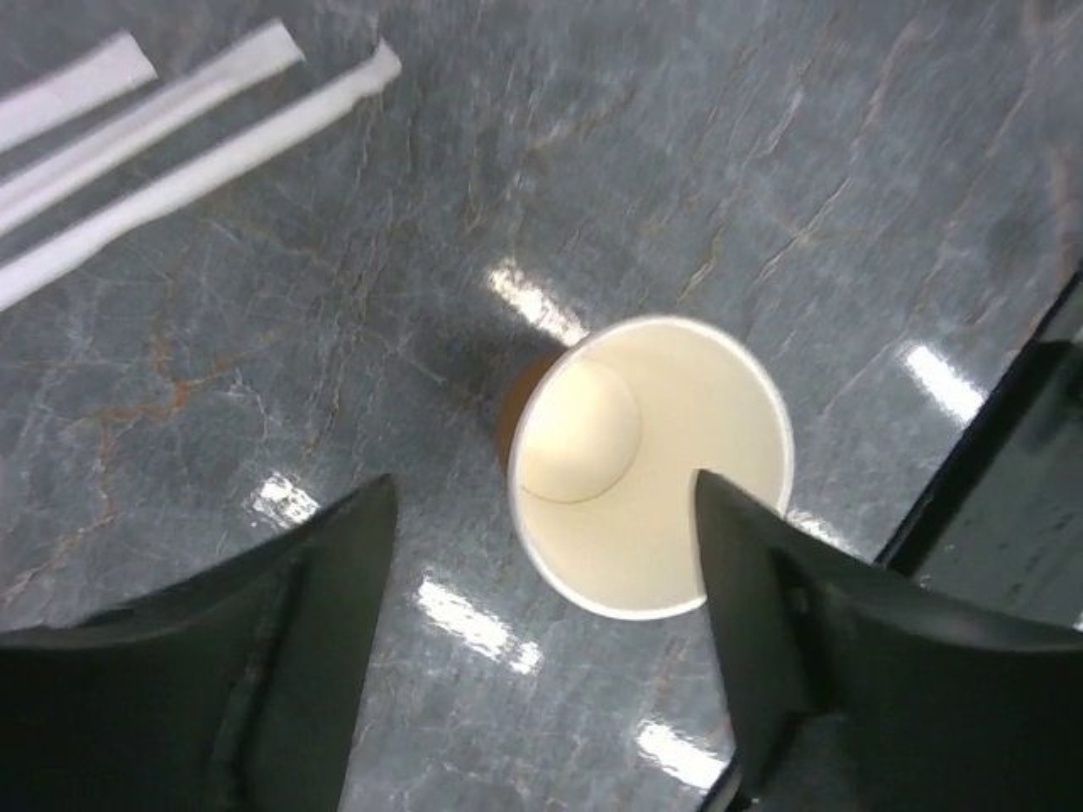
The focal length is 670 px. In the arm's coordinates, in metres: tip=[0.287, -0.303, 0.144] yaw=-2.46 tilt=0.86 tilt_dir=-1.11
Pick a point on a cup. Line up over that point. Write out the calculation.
Cup: pixel (611, 423)
Going straight down, the gripper lands at: (516, 471)
Offset right in the picture: about 0.057 m
Offset up in the picture: about 0.005 m
Picture right, in the arm's axes = (cos(yaw), sin(yaw)) = (cos(-2.46), sin(-2.46)) = (-0.777, -0.630)
Picture up, in the arm's axes = (-sin(yaw), cos(yaw)) = (0.630, -0.777)
Move = offset right * picture right + offset up * picture up = 0.057 * (-0.777, -0.630) + 0.005 * (0.630, -0.777) = (-0.041, -0.040) m
Target = tip + move = (0.287, -0.303) + (-0.041, -0.040) = (0.246, -0.343) m
Distance to move = sqrt((-0.041)^2 + (-0.040)^2) = 0.057 m
Lined up before moving (within 0.02 m)? 0.057 >= 0.02, so no
